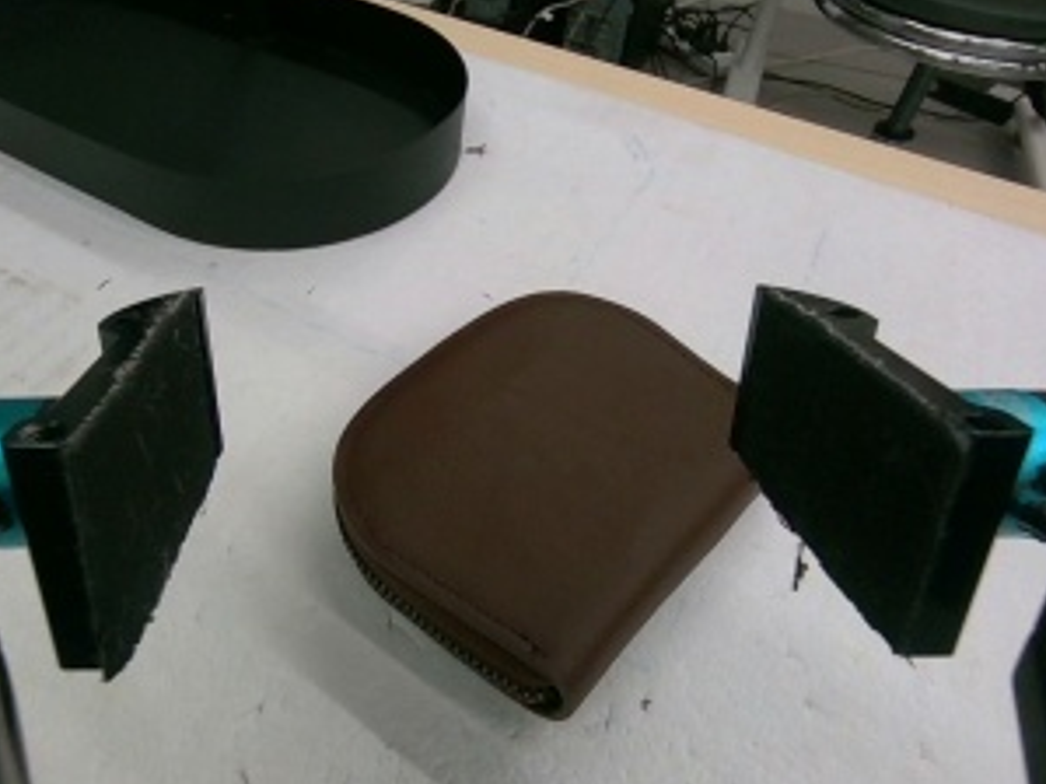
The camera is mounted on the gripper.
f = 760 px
Let's figure out how wide the brown leather case is. I need it in m.
=> 0.083
Quick one: depth of the brown leather case, in m?
=> 0.178
